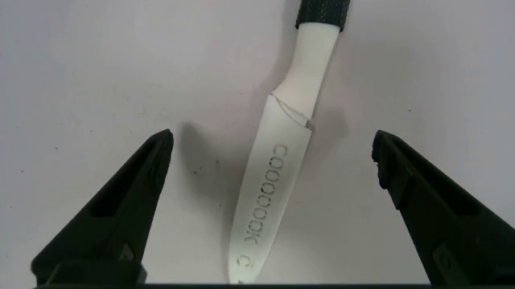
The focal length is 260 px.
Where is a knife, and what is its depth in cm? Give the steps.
Position in the image: (283, 136)
Edge pixels: (257, 131), (306, 146)
Size in the image = √((306 − 257)² + (146 − 131)²) = 51 px
Real size ≈ 2.2 cm
Depth = focal length × real size / size in the image = 260 × 2.2 / 51 = 11.2 cm
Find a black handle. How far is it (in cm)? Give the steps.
Position in the image: (319, 13)
Edge pixels: (299, 11), (345, 16)
Size in the image = √((345 − 299)² + (16 − 11)²) = 46 px
Real size ≈ 1.9 cm
Depth = focal length × real size / size in the image = 260 × 1.9 / 46 = 10.7 cm
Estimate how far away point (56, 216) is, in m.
0.119
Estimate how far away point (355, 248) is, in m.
0.129
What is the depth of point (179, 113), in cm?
11.4
